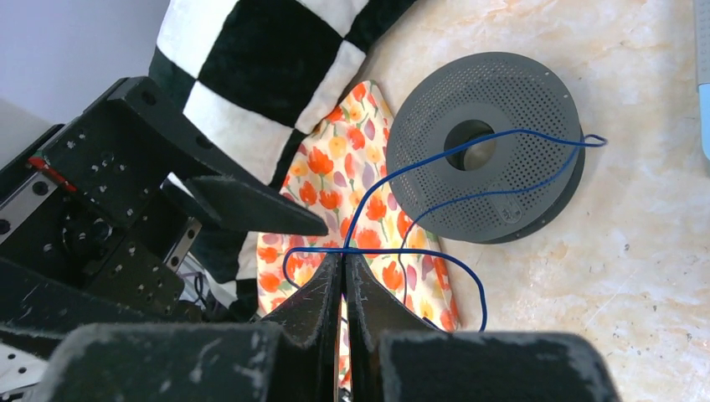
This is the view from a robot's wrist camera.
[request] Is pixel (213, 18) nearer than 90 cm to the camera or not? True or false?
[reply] True
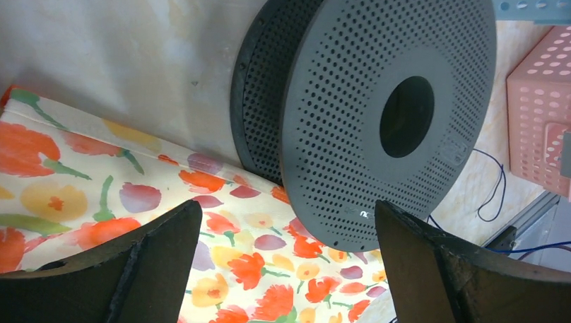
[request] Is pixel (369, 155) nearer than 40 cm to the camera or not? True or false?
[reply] True
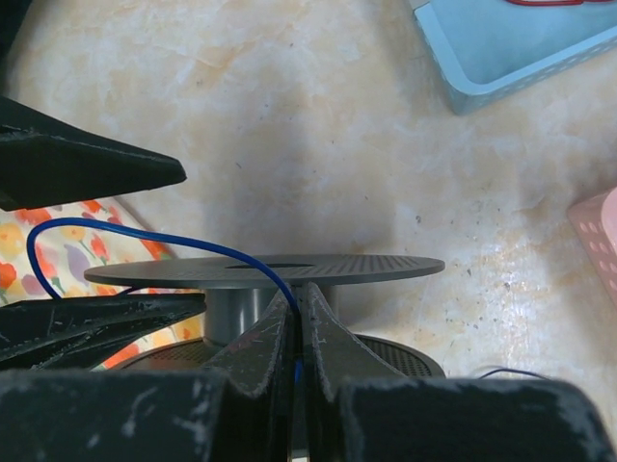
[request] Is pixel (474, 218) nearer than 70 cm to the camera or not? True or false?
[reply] True
